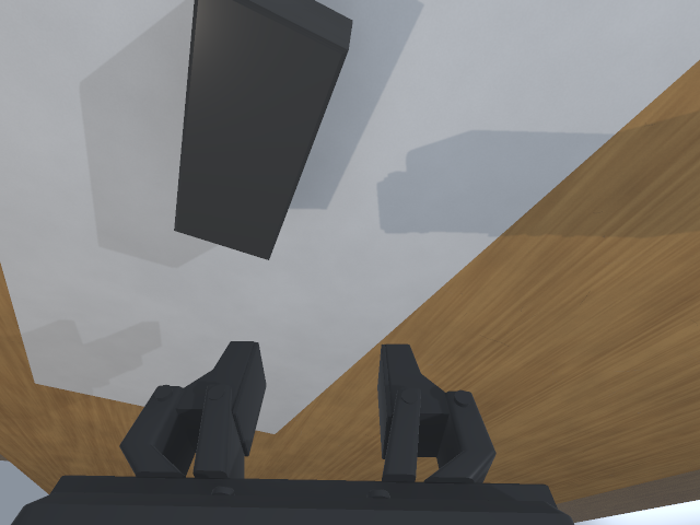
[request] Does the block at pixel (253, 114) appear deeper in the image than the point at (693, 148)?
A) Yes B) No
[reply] B) No
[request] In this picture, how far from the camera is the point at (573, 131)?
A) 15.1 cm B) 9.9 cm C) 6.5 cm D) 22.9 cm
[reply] A) 15.1 cm
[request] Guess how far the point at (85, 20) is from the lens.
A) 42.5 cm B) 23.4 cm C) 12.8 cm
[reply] C) 12.8 cm
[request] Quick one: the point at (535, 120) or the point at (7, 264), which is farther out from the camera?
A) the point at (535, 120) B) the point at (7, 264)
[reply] B) the point at (7, 264)
